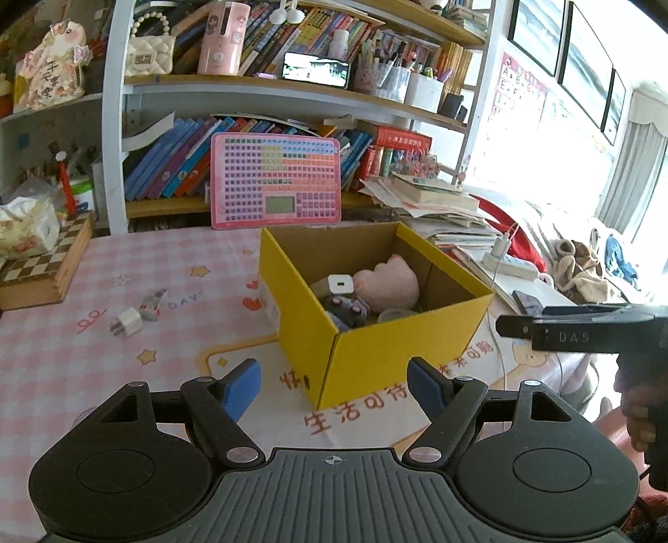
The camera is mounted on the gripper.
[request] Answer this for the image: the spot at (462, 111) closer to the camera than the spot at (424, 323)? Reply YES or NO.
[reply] NO.
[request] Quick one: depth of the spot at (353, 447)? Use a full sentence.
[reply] The image puts the spot at (353, 447) at a depth of 29.3 centimetres.
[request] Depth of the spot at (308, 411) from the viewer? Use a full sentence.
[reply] Along the camera's viewing axis, the spot at (308, 411) is 32.3 centimetres out.
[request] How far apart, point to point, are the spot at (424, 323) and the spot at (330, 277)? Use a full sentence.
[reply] Taking depth into account, the spot at (424, 323) and the spot at (330, 277) are 16.7 centimetres apart.
